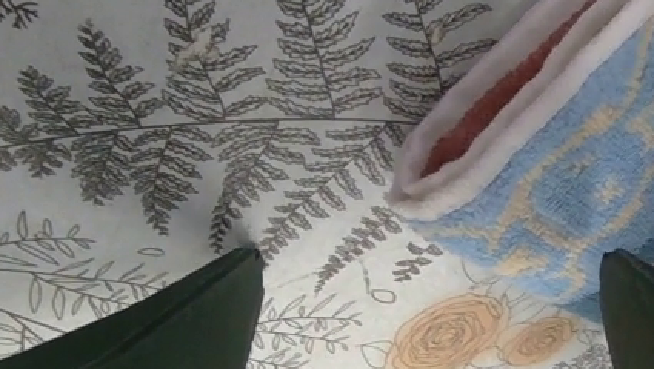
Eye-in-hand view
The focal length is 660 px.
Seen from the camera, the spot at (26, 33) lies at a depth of 0.109 meters.
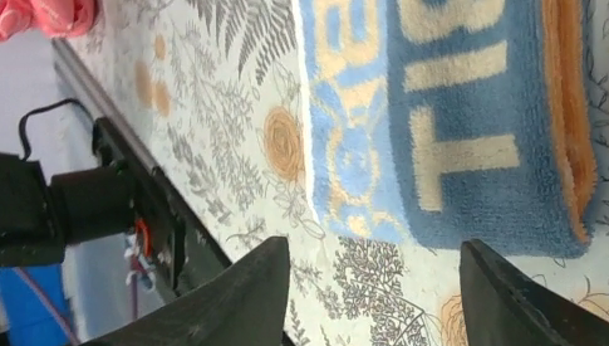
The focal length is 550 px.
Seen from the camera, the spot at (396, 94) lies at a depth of 0.183 meters.
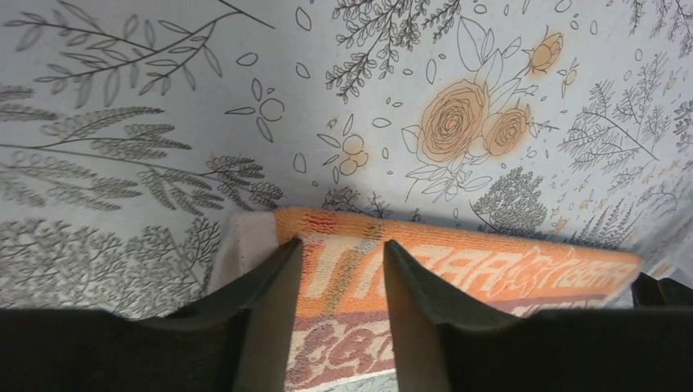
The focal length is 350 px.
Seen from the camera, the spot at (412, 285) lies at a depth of 0.093 meters.
